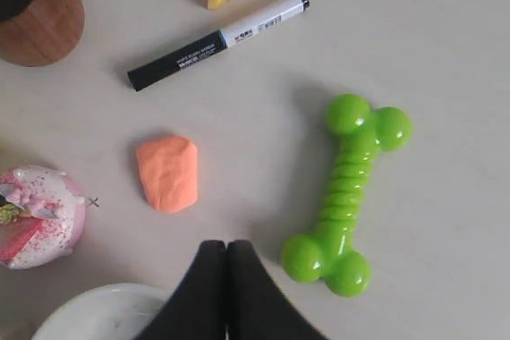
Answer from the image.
Assuming the fingertips can cover 100 millimetres in a straight line, is the clay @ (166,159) too far for them to reach?
[A] No [B] Yes
Answer:
B
Horizontally in the photo, is the path from the green bone toy to the clay to the right or to the left?
[A] right [B] left
Answer:
B
To head to the green bone toy, should the clay move down or up in the image?
[A] up [B] down
Answer:
B
